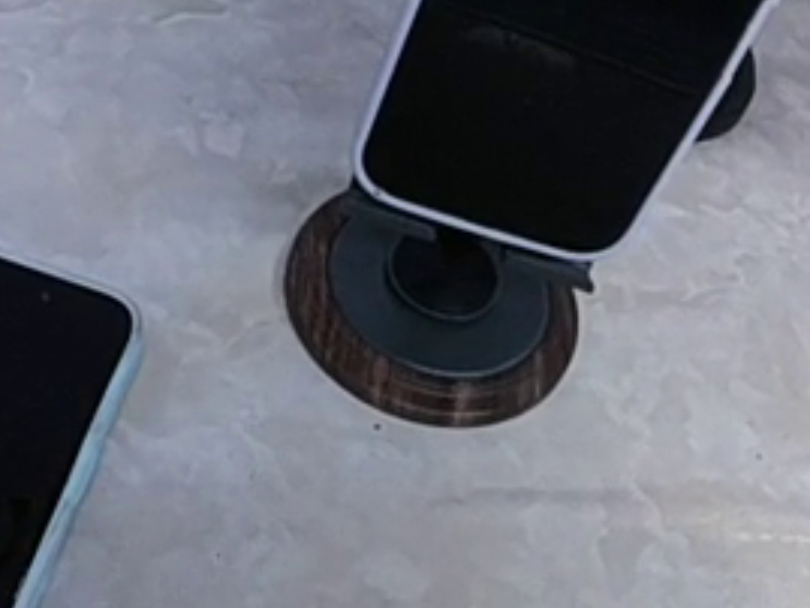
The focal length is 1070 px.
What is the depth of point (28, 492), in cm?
24.1
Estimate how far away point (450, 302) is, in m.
0.321
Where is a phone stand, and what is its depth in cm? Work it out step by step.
Location: (435, 323)
Endpoints: (287, 273), (566, 367)
Apparent span = √((566 - 287)² + (367 - 273)²) = 294 px
Real span ≈ 9.1 cm
Distance from the camera = focal length · real span / apparent span = 1070 · 9.1 / 294 = 33.1 cm
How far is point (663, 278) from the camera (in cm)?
37.2
